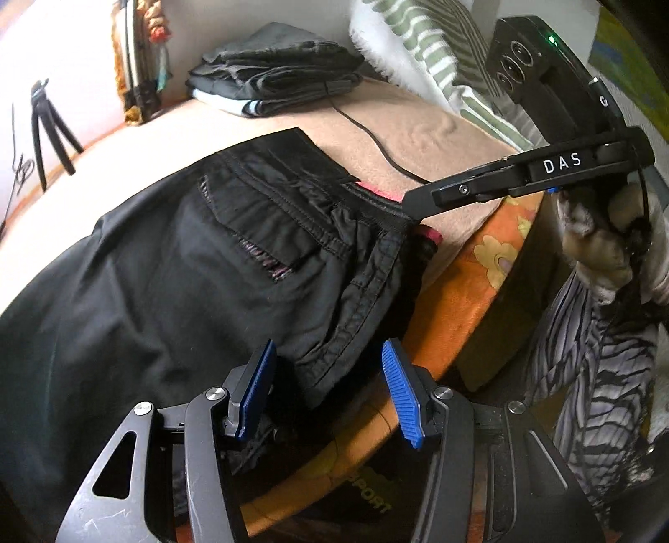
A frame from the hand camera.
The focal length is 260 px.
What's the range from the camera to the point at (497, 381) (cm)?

31.7

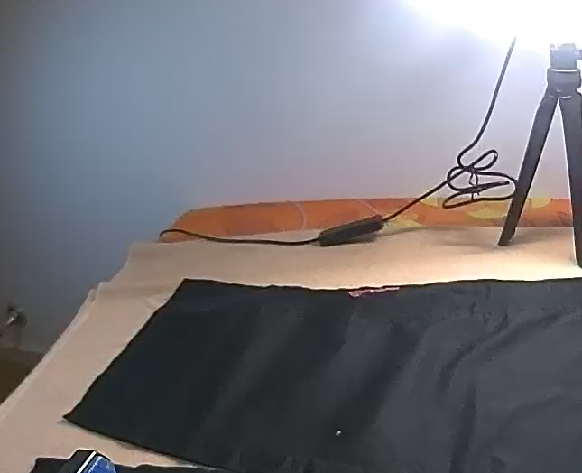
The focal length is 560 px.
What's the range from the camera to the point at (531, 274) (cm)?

46.3

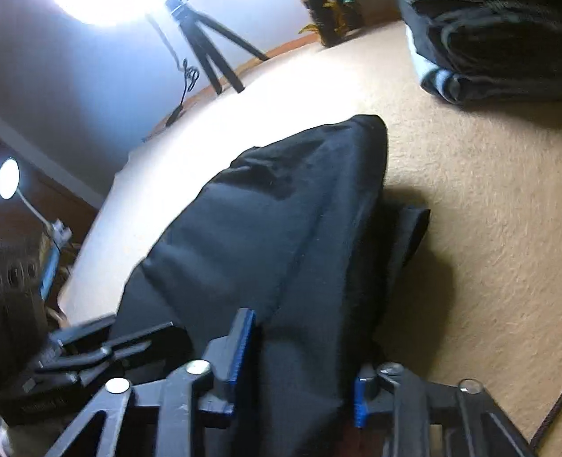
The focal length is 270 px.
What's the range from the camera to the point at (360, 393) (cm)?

6.7

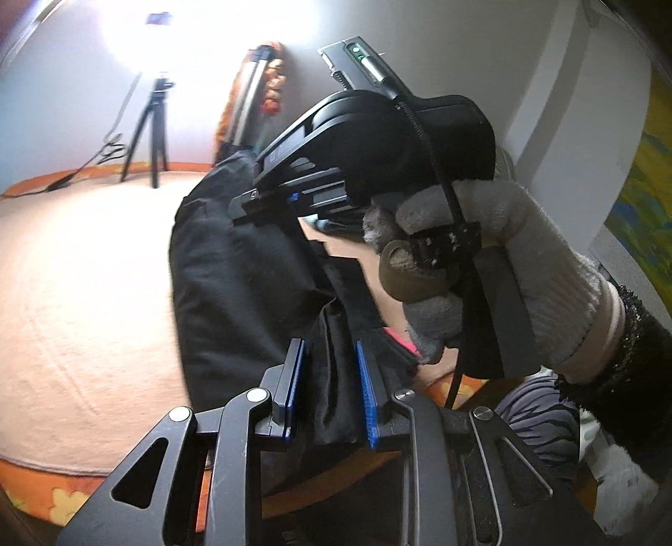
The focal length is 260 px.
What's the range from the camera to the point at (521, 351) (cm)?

8.9

